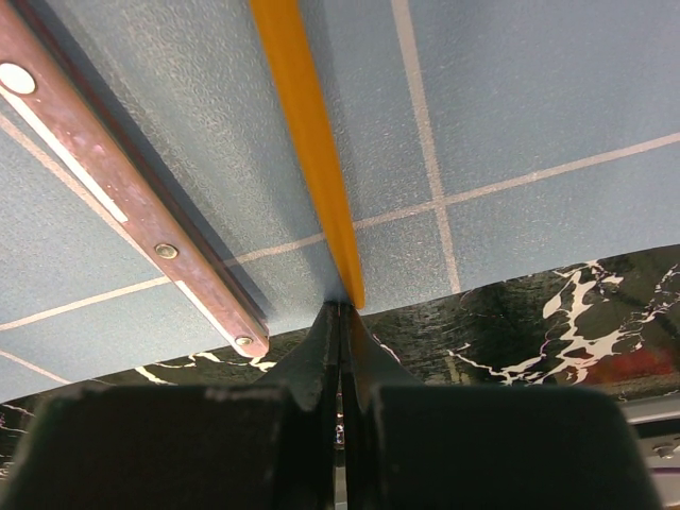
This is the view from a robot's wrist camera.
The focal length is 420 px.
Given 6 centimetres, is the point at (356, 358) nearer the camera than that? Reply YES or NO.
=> NO
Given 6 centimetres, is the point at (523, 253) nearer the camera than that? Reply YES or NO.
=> NO
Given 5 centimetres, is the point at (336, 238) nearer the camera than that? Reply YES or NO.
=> NO
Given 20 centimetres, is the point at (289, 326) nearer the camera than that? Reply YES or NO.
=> YES
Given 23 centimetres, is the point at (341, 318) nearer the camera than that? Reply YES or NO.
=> YES
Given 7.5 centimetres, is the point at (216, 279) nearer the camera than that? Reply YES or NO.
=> NO
